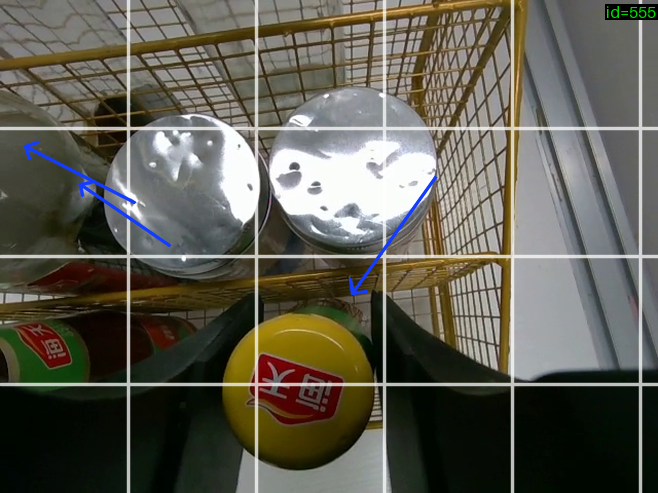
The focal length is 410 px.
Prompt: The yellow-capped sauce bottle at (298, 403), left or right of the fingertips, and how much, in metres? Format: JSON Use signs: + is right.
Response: {"right_m": -0.002}

